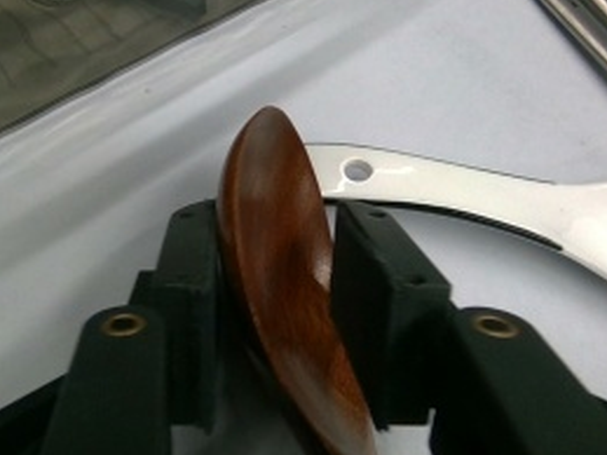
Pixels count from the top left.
depth to the reddish-brown wooden spoon seen at (280, 282) (metres) = 0.090
depth to the glossy white spoon seen at (580, 221) (metres) = 0.134
depth to the point at (188, 313) (metres) = 0.070
depth to the point at (366, 109) (metres) = 0.149
